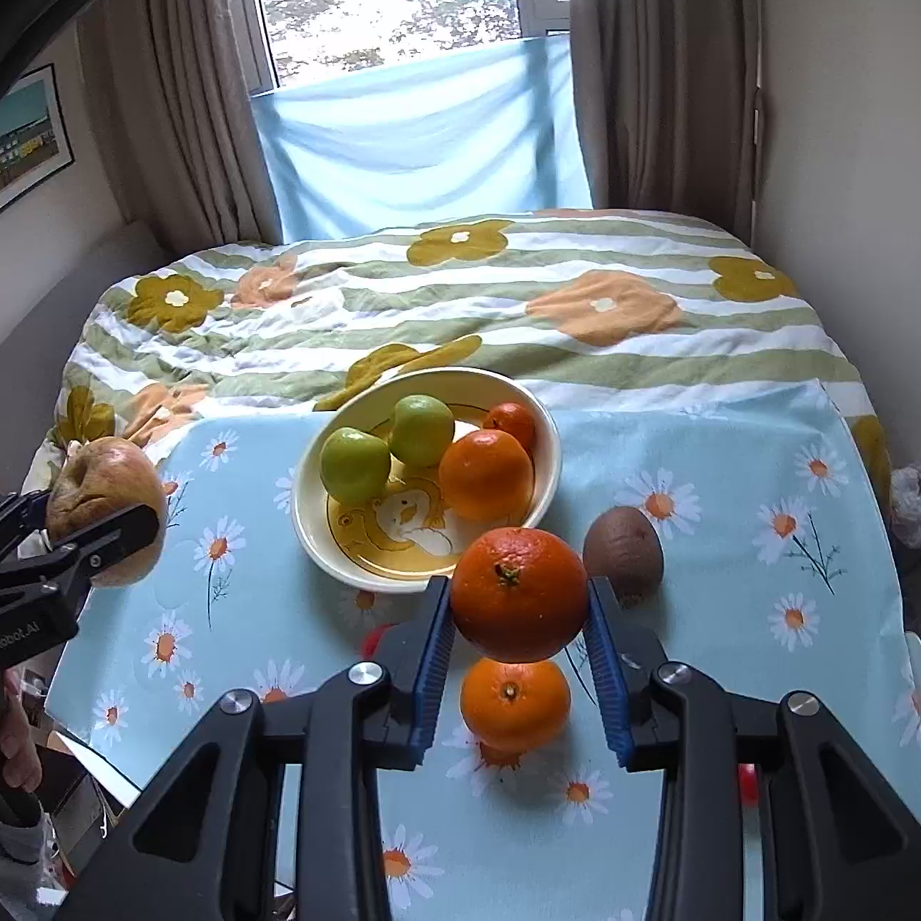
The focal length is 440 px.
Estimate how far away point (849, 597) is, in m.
0.237
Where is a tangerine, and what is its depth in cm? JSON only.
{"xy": [520, 599], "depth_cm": 10.1}
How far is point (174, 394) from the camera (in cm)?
80.1
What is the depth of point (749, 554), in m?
0.272
